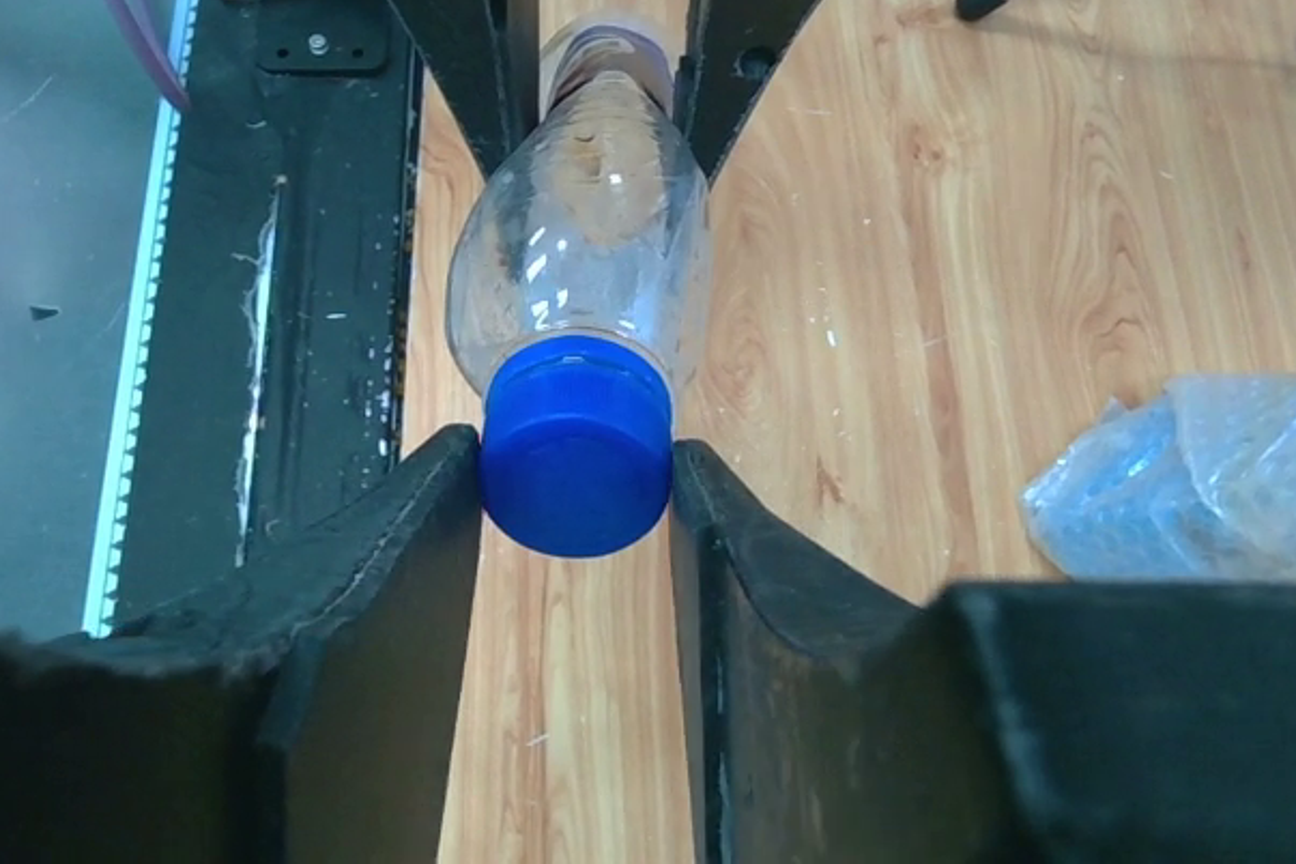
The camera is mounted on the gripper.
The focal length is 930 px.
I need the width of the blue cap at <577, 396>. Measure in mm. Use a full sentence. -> The blue cap at <577, 396> has a width of 28 mm.
